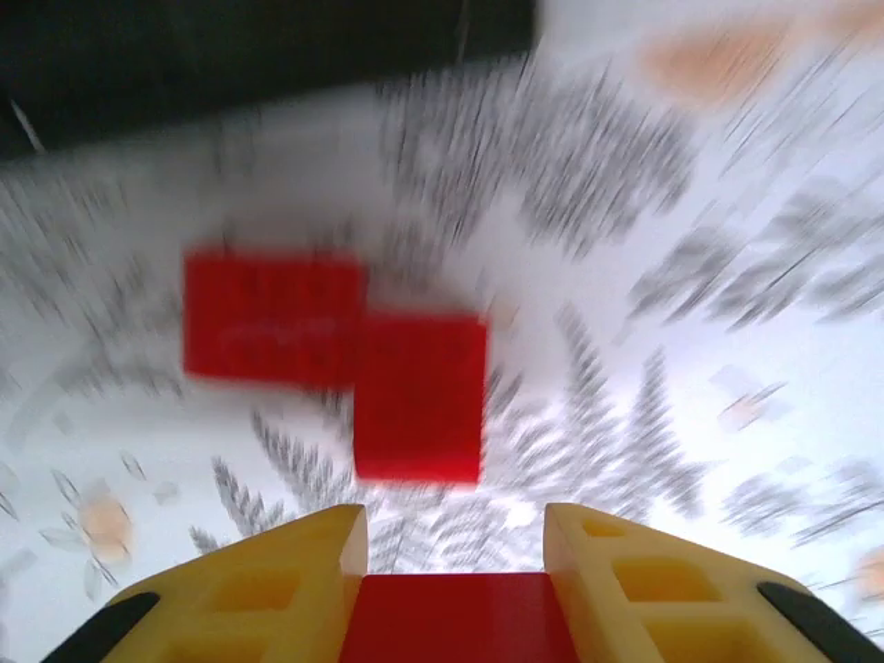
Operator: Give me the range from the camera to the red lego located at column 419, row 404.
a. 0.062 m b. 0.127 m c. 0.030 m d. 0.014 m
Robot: b
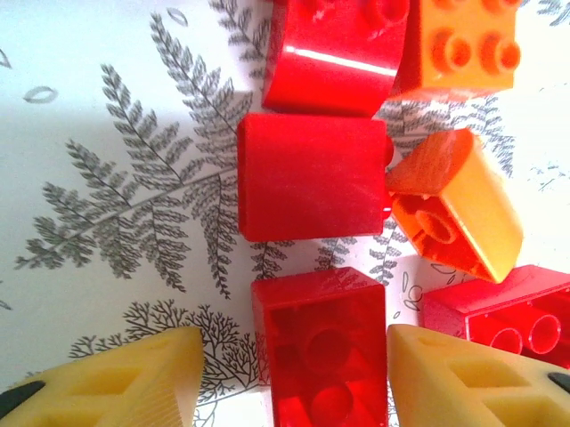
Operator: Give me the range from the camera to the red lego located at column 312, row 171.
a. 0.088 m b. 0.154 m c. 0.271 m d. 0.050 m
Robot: a
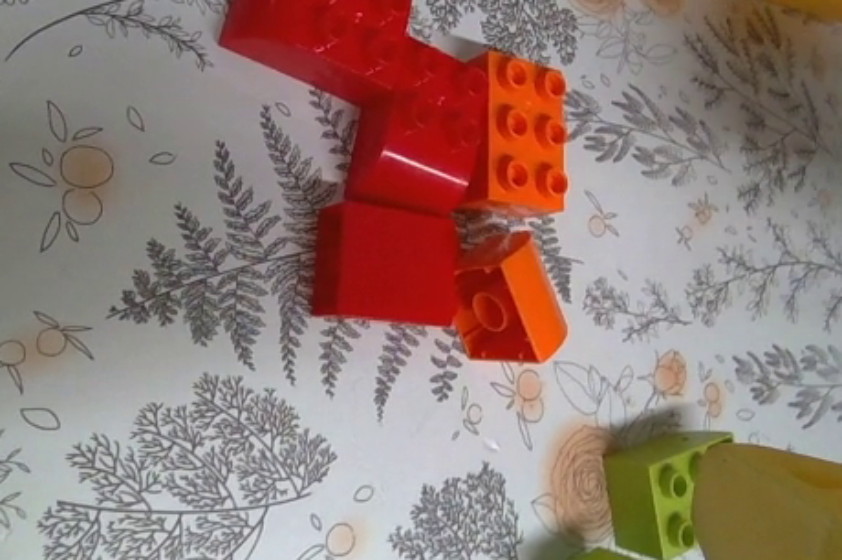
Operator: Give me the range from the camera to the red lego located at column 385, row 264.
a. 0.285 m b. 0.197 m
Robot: b
